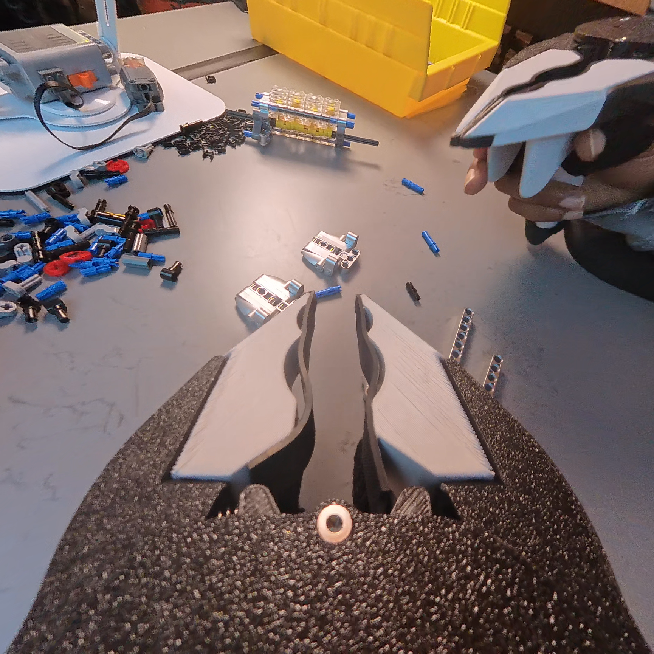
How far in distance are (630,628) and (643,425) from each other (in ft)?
0.741

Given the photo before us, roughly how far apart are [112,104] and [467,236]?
351 mm

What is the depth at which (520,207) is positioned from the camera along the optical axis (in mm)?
230

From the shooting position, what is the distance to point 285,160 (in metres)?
0.302

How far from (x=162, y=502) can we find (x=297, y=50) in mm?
533

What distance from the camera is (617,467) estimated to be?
175 millimetres

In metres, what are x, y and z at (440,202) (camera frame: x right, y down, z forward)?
(0.114, -0.123, 0.298)

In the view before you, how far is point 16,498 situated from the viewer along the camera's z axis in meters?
0.140

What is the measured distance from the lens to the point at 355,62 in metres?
0.368

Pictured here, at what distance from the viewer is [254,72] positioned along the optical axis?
1.289 feet

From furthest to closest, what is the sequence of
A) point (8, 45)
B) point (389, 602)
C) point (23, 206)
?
point (8, 45) → point (23, 206) → point (389, 602)

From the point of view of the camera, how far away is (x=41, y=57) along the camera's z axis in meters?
0.258

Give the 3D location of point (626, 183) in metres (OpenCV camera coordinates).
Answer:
(0.208, -0.099, 0.202)

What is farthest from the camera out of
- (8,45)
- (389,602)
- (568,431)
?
(8,45)

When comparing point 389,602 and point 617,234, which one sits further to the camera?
point 617,234

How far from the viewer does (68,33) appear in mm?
282

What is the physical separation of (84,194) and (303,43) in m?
0.342

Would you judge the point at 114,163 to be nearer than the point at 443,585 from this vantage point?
No

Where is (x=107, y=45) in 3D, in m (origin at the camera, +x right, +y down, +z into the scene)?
(-0.215, -0.277, 0.316)

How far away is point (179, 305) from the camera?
202 millimetres

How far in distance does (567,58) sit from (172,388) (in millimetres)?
287

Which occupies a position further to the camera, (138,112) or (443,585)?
(138,112)

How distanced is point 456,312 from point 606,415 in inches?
4.62
